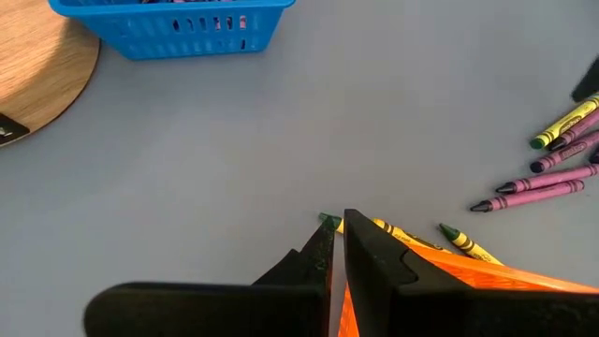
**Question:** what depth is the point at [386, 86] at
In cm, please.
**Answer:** Roughly 22.1 centimeters.

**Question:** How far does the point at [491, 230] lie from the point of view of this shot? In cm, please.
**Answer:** It's about 20.6 centimeters away.

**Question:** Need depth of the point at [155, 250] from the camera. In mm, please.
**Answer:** The camera is 169 millimeters from the point at [155, 250].

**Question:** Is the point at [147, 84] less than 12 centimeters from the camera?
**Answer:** nope

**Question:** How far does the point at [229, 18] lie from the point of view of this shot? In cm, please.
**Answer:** The point at [229, 18] sits about 16.4 centimeters away.

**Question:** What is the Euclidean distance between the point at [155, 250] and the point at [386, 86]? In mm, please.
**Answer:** About 186 millimeters apart.

